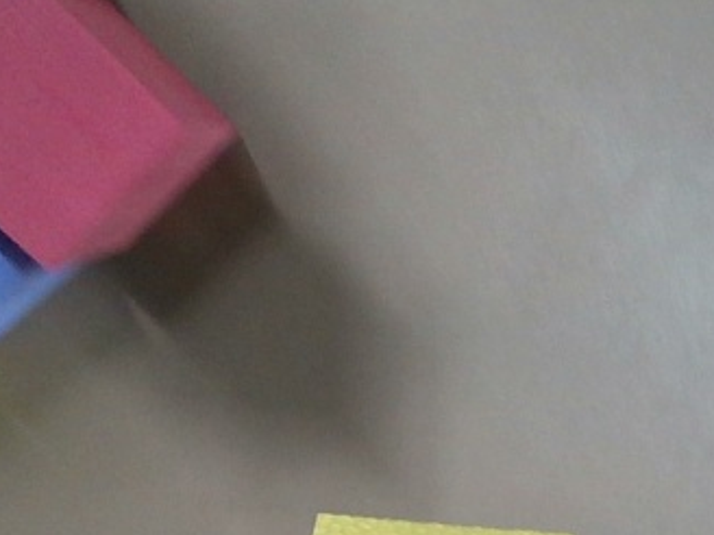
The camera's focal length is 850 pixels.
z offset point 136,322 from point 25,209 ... 6.5 centimetres
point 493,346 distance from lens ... 31.0 centimetres
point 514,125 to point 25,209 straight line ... 15.6 centimetres
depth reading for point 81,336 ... 32.7 centimetres
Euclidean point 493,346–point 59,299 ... 15.9 centimetres
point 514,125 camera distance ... 29.6 centimetres
